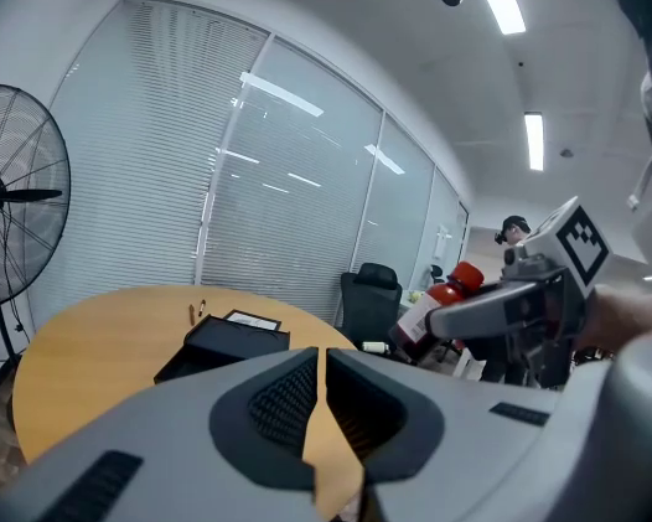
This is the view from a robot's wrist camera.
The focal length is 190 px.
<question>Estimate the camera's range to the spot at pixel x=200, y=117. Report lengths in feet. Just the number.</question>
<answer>2.4</answer>
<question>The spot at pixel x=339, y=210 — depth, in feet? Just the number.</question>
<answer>4.5</answer>
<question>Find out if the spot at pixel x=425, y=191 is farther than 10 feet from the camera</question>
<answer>no</answer>
